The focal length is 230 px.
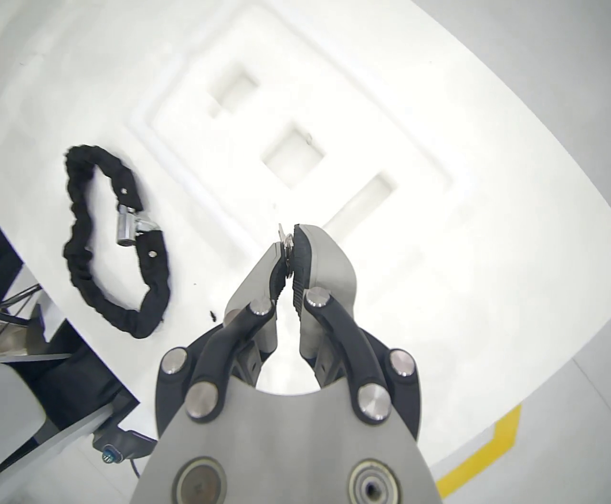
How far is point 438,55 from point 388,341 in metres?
0.32

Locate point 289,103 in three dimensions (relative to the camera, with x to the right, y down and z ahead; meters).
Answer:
(-0.005, -0.141, 0.222)

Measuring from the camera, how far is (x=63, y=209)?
0.31 m

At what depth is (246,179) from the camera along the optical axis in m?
0.23

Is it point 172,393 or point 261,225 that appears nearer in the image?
point 172,393

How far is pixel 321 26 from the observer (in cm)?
23.7

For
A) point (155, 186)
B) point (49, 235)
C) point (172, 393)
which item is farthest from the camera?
point (49, 235)

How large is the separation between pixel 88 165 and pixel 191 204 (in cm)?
14.6

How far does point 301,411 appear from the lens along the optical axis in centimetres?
5.8

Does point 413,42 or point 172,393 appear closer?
point 172,393

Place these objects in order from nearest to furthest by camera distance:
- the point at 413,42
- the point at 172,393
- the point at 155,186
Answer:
1. the point at 172,393
2. the point at 413,42
3. the point at 155,186

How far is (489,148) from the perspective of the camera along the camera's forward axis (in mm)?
224

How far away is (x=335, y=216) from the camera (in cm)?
22.7

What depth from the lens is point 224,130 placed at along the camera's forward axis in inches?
9.17

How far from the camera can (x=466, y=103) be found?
0.22 m

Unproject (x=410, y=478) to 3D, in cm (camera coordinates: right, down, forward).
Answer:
(2.6, 5.1, 4.6)

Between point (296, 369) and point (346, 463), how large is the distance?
0.830 feet

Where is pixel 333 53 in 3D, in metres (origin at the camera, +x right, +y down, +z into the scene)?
(0.041, -0.201, 0.228)

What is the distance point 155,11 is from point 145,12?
0.55 inches

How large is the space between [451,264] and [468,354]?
107mm

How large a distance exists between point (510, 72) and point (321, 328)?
0.34 m

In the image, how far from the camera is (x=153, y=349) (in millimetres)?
307
